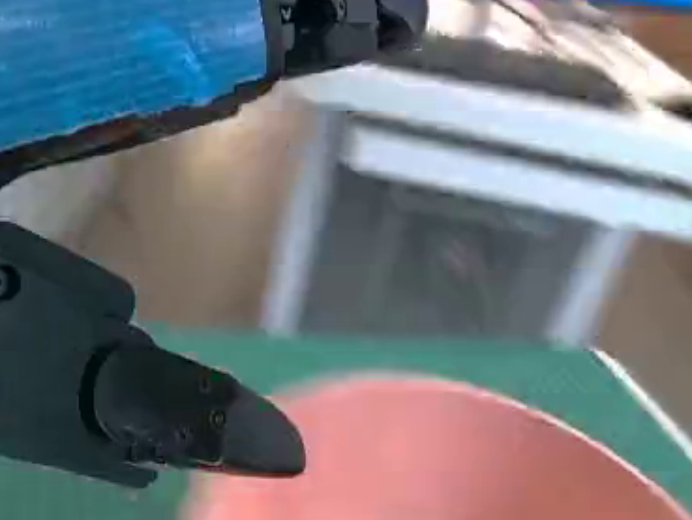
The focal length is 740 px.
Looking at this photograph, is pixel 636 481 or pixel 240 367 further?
pixel 240 367

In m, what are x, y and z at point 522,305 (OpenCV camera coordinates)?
(0.314, 0.082, 1.348)

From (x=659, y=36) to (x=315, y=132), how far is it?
2276mm

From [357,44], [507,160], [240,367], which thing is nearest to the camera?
[357,44]

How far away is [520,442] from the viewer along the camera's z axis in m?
0.326

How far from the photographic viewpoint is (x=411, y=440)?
326mm

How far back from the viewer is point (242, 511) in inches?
10.07

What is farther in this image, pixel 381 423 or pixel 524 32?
pixel 524 32

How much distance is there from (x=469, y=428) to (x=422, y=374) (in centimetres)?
17.1

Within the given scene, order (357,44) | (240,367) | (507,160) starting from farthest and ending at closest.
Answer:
(507,160)
(240,367)
(357,44)

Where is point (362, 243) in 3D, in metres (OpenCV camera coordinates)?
(0.028, -0.029, 1.322)

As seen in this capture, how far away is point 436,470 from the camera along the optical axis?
32.9 cm

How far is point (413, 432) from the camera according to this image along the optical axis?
326mm

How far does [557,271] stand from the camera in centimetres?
129.2

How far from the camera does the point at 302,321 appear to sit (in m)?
1.373

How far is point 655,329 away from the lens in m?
2.358

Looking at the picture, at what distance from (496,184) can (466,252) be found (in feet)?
0.803

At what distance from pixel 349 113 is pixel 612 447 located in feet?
2.320

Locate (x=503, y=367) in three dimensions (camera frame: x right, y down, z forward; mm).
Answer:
(112, 77, 536)

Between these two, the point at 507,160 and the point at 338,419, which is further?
the point at 507,160

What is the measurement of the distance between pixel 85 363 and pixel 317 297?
126.9cm

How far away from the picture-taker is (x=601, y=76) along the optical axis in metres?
1.190

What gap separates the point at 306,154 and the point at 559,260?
467 mm
